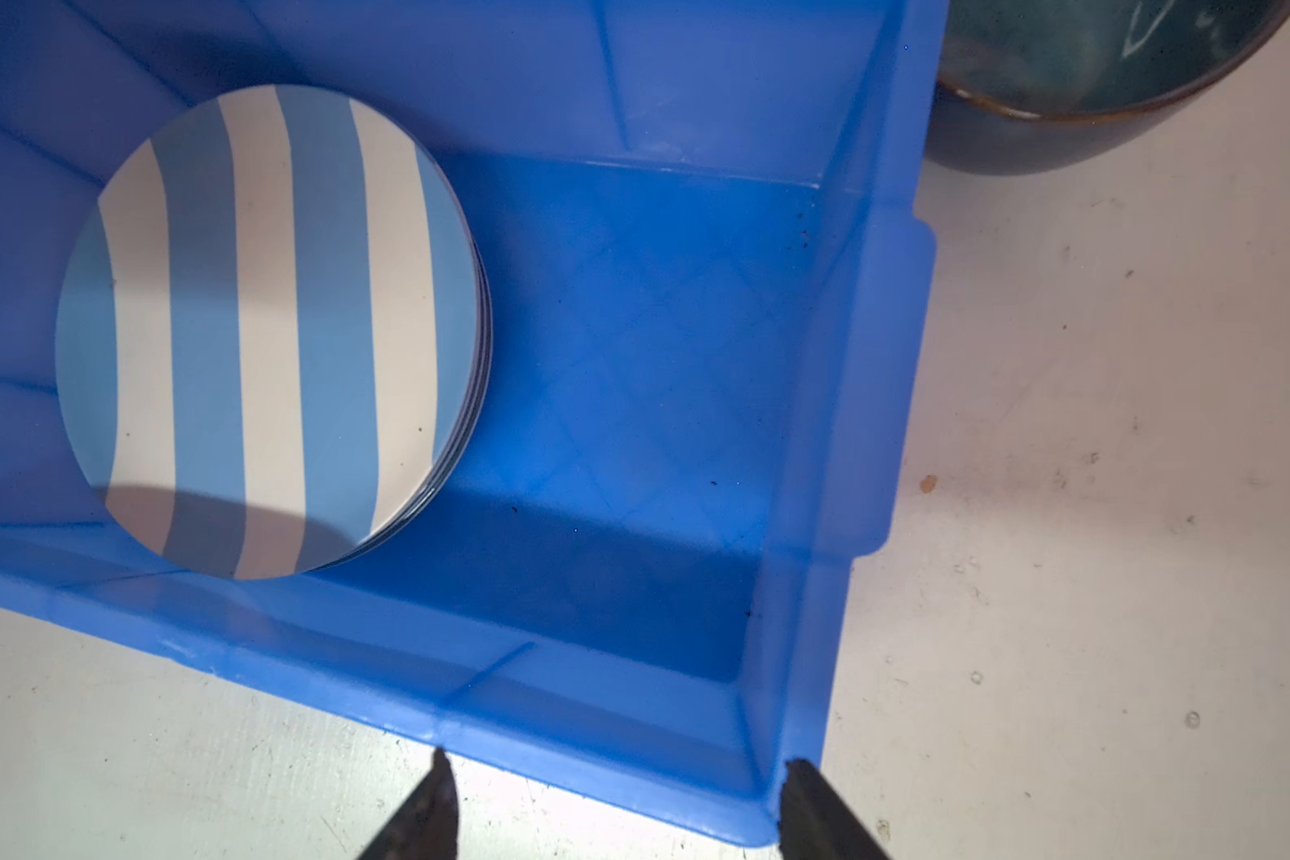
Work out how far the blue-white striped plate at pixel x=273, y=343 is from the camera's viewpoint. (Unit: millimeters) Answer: about 243 millimeters
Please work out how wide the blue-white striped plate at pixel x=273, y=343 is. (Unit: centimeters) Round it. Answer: about 20 centimeters
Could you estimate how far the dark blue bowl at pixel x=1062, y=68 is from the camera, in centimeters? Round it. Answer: about 24 centimeters
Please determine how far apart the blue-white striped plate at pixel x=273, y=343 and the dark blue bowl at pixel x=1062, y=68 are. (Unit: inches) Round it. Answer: about 14 inches
